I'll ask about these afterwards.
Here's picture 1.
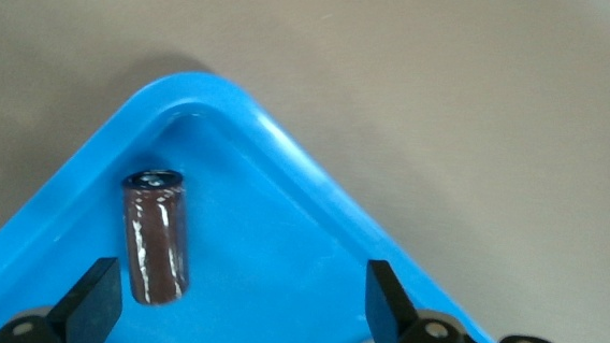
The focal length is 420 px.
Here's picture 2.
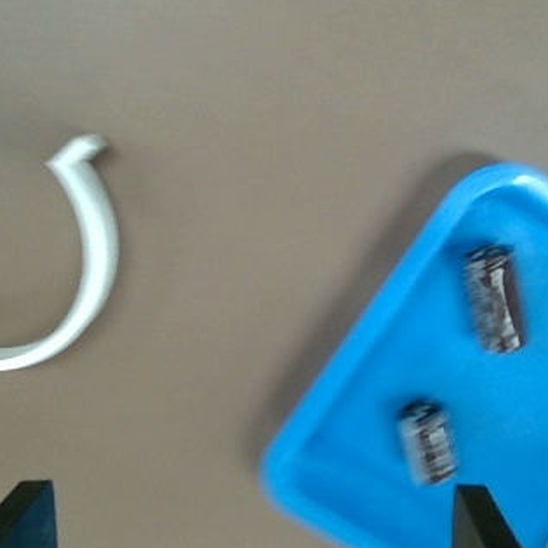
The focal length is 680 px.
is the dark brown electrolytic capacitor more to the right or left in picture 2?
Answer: right
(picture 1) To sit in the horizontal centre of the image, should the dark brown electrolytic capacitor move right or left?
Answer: right
